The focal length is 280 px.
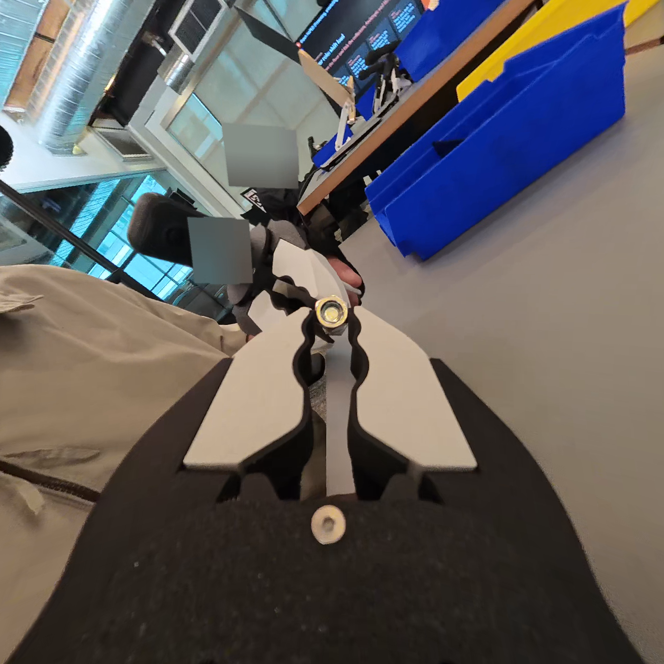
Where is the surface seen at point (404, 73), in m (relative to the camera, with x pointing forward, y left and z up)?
(0.924, -0.242, 0.859)

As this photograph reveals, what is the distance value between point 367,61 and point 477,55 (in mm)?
481

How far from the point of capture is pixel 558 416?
0.17 meters

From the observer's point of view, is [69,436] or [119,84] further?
[119,84]

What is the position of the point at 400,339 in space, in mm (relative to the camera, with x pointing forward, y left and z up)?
(104, -25, -3)

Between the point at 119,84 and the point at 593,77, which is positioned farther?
the point at 119,84

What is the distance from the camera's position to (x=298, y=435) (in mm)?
70

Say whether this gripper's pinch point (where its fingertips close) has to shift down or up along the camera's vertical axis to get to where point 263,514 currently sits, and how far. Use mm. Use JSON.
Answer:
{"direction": "down", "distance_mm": 43}

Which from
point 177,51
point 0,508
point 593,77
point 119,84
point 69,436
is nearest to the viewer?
point 0,508

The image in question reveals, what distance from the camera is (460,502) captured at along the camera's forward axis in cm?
5.6

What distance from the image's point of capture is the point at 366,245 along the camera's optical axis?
0.63m

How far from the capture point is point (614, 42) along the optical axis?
27.7 cm

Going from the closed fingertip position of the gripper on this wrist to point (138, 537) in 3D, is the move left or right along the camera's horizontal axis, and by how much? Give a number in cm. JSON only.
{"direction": "left", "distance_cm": 3.5}

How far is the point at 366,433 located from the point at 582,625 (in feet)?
0.14

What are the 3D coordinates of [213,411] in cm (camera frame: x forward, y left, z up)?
(7.5, 3.2, -2.1)

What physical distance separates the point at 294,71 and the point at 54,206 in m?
3.67

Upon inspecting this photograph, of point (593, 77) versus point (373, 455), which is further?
point (593, 77)

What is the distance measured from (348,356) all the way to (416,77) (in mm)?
931

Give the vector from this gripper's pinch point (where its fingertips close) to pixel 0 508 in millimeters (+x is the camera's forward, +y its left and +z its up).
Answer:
(37, 214, -124)

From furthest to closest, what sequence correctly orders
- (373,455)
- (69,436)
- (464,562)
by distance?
1. (69,436)
2. (373,455)
3. (464,562)

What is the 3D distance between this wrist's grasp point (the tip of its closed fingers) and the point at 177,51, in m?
4.82

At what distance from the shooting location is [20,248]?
9.866 feet

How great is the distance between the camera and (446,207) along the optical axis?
360mm

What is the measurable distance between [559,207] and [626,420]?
24.5 cm

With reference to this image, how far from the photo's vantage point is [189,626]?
3.9 centimetres

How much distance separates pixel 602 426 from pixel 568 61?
0.36m

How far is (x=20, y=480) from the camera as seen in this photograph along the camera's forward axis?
0.624ft
